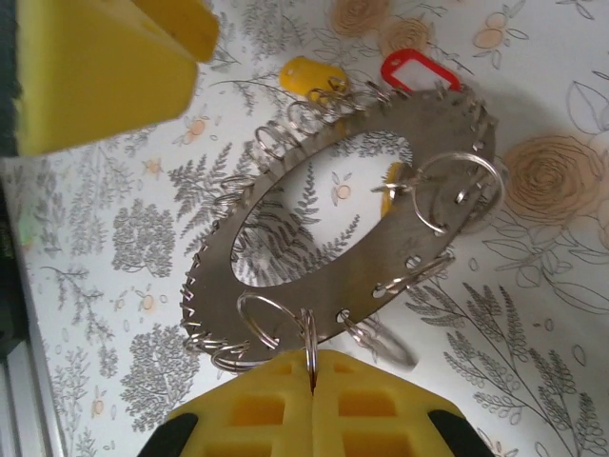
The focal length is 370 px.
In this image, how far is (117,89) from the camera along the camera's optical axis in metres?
0.076

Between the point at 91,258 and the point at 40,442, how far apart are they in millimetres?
126

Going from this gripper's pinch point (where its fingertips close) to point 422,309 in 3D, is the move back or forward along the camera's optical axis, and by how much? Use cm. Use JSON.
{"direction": "forward", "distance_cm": 6.9}

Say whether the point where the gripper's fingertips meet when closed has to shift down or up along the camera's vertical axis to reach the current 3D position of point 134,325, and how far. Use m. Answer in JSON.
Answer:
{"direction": "down", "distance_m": 0.027}

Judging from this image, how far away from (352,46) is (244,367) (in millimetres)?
188

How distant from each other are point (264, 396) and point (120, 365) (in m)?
0.205

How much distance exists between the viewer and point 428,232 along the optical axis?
3.73 inches

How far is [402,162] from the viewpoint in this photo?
184 millimetres

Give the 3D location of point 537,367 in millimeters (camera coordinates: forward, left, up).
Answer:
(138, -87, -53)

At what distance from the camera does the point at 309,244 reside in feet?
0.641

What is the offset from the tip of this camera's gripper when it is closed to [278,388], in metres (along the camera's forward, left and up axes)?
(-0.023, 0.007, 0.005)

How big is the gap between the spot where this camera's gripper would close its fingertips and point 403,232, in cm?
4.2

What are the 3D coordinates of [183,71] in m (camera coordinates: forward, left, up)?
(0.087, 0.029, 0.037)

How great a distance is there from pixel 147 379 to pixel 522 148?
0.236 metres

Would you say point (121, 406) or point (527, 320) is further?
point (121, 406)

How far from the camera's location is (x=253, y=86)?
245 mm

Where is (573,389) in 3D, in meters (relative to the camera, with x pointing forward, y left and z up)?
(0.132, -0.096, -0.058)

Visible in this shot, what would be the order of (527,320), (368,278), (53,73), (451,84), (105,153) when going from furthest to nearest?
(105,153) > (451,84) > (527,320) > (368,278) > (53,73)

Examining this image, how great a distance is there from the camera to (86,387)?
0.795 feet

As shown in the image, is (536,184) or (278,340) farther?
(536,184)

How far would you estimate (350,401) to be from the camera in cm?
7.0

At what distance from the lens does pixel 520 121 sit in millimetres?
164

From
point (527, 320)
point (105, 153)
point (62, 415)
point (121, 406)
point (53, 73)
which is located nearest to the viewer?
point (53, 73)

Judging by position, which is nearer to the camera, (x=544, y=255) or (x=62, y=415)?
(x=544, y=255)

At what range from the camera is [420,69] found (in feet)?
0.632

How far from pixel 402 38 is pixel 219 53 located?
0.136 metres

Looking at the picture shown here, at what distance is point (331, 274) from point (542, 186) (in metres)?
0.107
